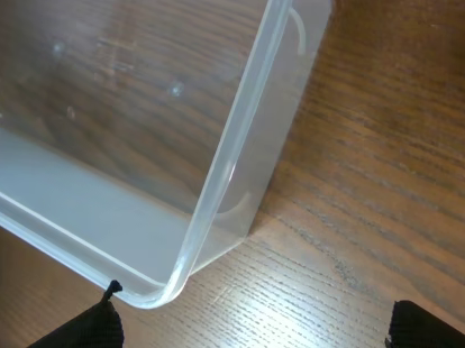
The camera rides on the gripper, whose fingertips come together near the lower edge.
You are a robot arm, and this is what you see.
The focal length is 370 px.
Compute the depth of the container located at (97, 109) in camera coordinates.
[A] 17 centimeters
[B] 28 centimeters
[B] 28 centimeters
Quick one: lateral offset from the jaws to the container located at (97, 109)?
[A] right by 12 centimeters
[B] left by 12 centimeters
[B] left by 12 centimeters
